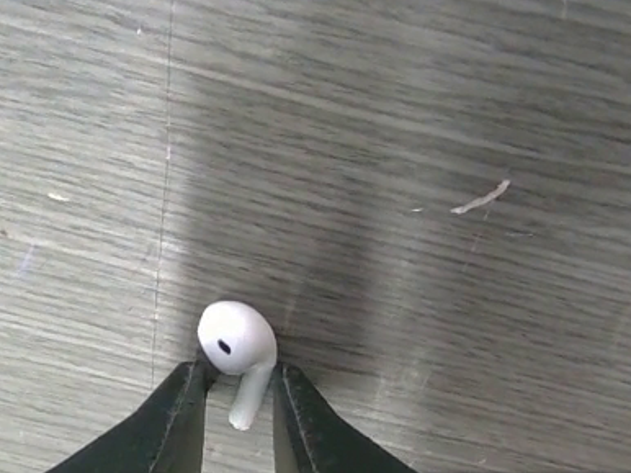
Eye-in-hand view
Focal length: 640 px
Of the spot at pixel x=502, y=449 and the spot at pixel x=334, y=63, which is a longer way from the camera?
The spot at pixel x=502, y=449

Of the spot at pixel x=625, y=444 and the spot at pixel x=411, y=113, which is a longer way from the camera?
The spot at pixel x=625, y=444

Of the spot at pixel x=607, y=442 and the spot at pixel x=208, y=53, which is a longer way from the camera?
The spot at pixel x=607, y=442

